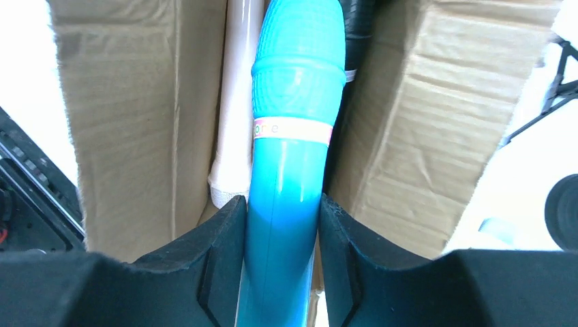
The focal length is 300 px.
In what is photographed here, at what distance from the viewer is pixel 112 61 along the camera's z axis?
0.130m

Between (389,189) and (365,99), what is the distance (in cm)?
7.0

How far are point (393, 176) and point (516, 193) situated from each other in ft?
1.001

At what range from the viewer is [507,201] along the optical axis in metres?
0.381

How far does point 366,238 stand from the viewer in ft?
0.287

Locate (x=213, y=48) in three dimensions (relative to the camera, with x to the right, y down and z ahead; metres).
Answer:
(-0.060, -0.094, 0.242)

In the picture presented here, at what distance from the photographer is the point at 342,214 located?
113 mm

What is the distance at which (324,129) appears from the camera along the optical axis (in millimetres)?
130

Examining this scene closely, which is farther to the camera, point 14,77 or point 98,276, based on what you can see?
point 14,77

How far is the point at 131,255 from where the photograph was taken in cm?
18.5

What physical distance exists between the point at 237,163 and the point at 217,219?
0.196 meters

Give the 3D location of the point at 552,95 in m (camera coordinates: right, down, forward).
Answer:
(0.352, -0.089, 0.387)

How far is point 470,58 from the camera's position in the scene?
15.3 centimetres

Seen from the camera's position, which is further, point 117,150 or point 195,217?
point 195,217

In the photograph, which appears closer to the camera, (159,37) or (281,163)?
(281,163)

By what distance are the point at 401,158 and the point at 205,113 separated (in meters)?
0.160

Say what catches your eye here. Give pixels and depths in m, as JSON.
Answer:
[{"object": "teal microphone", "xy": [294, 82], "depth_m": 0.122}, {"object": "peach microphone", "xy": [234, 122], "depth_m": 0.285}, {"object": "brown cardboard box", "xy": [123, 102], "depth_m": 0.143}]

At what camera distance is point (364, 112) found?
0.216 m
